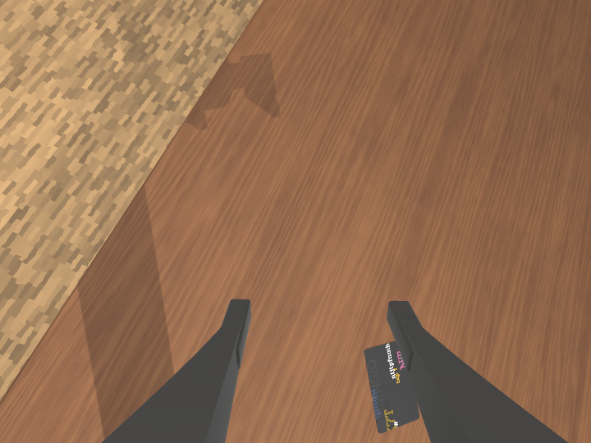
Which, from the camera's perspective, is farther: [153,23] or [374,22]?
[153,23]

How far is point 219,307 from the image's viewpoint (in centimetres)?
30.2

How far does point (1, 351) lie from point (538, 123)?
1.392 metres

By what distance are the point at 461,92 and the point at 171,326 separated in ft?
1.571

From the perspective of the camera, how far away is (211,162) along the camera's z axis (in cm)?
32.2

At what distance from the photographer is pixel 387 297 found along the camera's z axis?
362 mm

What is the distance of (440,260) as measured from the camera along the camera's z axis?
39.4cm

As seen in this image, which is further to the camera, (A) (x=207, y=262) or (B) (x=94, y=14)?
(B) (x=94, y=14)

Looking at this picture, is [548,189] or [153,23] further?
[153,23]

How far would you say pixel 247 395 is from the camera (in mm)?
297

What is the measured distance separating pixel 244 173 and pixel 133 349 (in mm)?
192

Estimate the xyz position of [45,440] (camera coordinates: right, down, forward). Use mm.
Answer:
(-193, 169, 245)

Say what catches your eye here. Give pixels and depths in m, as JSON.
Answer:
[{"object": "card", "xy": [390, 387], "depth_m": 0.344}]

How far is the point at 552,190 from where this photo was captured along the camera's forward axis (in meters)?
0.483

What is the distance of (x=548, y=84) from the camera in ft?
1.718

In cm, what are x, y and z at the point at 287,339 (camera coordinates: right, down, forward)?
(-0.8, 11.8, 31.8)

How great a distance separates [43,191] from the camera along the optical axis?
3.288ft

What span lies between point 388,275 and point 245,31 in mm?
322
